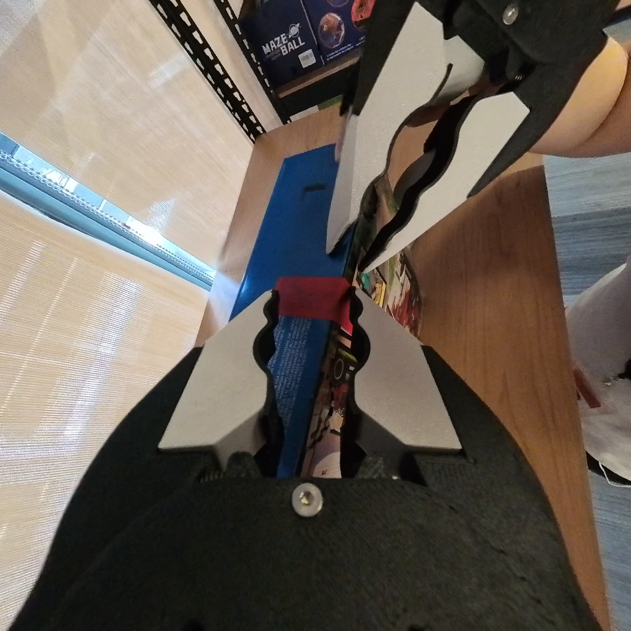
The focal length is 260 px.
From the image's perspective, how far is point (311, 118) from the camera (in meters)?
0.660

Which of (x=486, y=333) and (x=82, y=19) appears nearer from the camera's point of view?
(x=486, y=333)

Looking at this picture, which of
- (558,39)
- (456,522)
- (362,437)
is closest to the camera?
(456,522)

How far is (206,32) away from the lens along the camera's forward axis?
58.7cm

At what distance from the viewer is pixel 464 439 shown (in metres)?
0.064

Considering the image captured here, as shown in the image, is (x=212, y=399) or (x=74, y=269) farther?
(x=74, y=269)

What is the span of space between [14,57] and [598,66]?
2.138 ft

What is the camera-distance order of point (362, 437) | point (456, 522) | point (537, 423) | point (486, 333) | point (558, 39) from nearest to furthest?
point (456, 522)
point (362, 437)
point (558, 39)
point (537, 423)
point (486, 333)

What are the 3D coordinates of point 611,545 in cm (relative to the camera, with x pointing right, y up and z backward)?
(108.1, -84.0, -96.6)

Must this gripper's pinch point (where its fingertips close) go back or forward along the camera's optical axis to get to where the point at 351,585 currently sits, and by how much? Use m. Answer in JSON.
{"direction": "back", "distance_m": 0.112}

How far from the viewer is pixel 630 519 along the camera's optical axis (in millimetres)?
967

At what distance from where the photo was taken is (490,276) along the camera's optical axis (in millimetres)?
355

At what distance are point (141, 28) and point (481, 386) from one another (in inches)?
31.70

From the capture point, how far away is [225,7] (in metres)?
0.606

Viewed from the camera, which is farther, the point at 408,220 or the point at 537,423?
the point at 537,423

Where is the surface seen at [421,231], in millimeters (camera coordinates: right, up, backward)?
(58, 46, -144)

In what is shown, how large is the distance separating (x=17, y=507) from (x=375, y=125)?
0.562 metres

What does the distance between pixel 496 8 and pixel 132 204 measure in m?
0.538

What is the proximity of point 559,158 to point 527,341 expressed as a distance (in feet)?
6.207

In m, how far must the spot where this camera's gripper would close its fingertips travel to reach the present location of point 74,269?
0.430

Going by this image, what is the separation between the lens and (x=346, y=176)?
12.9 centimetres

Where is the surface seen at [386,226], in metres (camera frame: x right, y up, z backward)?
(0.040, 0.050, -0.148)

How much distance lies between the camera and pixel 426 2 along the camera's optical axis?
10.1cm

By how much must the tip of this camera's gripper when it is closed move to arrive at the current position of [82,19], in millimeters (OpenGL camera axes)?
(-352, 433, -248)

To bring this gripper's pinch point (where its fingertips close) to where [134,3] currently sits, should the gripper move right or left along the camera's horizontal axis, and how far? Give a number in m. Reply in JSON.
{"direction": "left", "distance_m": 0.317}

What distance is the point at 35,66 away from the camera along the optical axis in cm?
35.5

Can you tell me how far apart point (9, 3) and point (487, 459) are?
66.2 cm
